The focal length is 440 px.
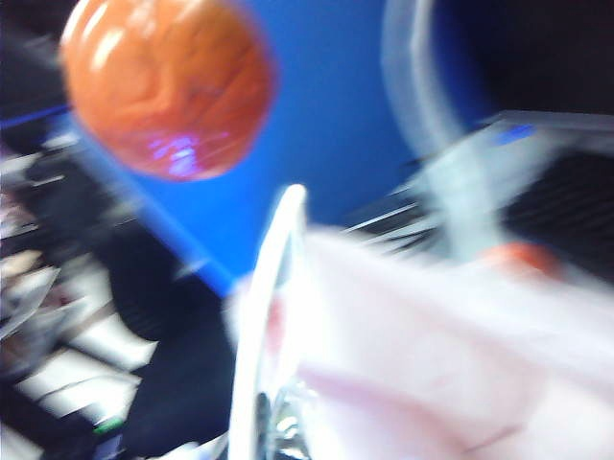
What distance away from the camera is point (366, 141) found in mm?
689

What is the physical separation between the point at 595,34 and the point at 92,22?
1.063 ft

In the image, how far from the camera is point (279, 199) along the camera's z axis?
68.5 centimetres

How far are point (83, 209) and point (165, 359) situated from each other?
517 millimetres

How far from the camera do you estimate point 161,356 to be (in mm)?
1377

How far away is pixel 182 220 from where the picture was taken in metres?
0.655

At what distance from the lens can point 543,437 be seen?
337mm

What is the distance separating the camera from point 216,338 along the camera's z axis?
4.158ft

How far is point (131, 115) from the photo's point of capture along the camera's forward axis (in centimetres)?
15.1

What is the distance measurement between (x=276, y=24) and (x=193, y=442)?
971mm

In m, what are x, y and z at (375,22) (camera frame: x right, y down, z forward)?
(0.090, -0.295, 0.627)

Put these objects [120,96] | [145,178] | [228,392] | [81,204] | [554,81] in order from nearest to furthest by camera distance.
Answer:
[120,96], [554,81], [145,178], [228,392], [81,204]

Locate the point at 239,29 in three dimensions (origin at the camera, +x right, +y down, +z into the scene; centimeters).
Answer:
(-2.6, -7.1, 15.6)

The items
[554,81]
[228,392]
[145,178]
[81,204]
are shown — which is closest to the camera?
[554,81]

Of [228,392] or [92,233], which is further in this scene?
[92,233]

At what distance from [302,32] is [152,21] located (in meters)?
0.505

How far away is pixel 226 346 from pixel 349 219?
25.84 inches

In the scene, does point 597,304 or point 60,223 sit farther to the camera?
point 60,223

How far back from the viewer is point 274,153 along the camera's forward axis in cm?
65.5

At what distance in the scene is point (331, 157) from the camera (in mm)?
683

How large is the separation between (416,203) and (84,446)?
1.708 feet

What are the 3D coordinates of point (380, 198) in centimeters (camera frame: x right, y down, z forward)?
(11.4, -5.0, 73.0)

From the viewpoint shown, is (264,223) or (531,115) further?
(264,223)
